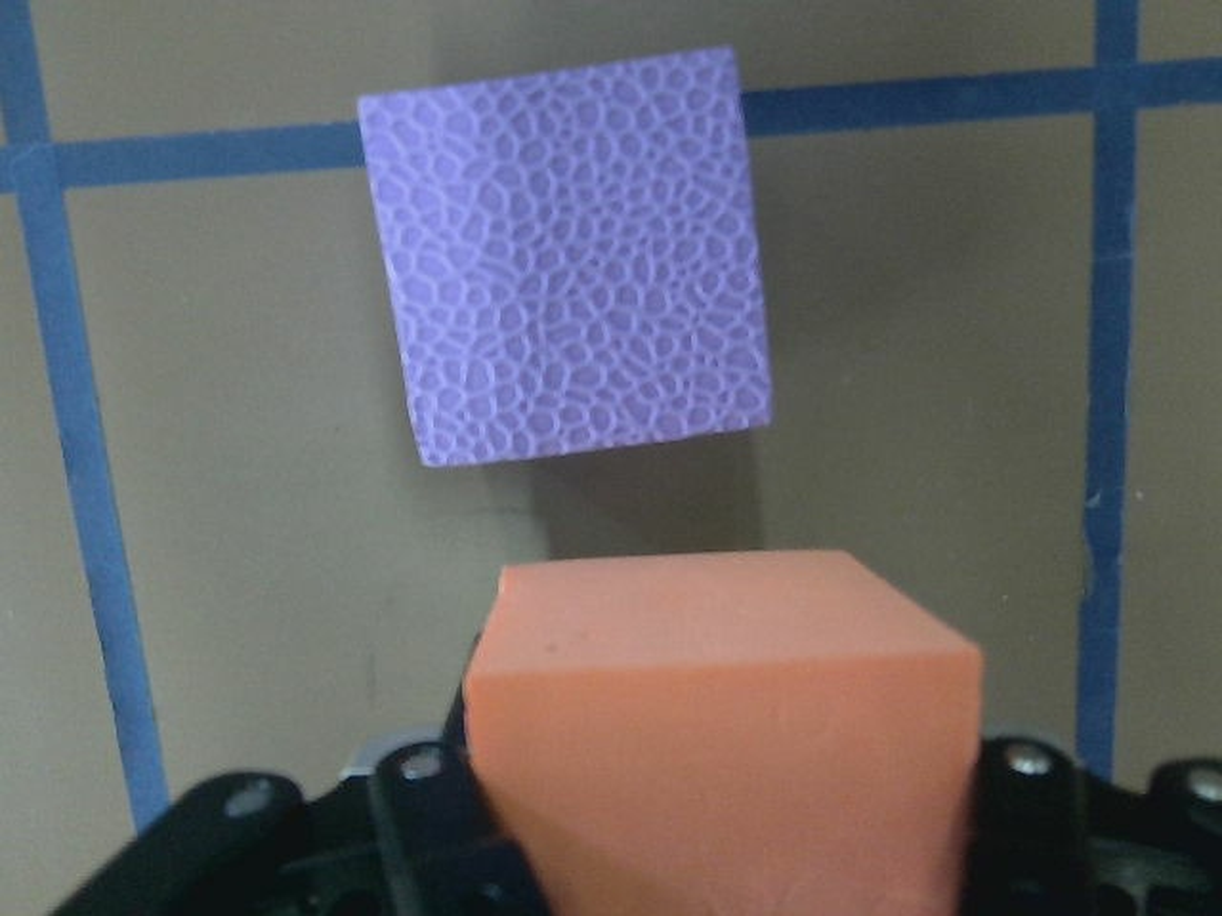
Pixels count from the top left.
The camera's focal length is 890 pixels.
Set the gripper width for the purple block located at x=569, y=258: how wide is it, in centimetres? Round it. 6 centimeters
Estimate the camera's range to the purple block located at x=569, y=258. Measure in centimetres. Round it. 14 centimeters
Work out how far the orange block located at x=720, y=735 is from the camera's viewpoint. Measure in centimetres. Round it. 10 centimeters
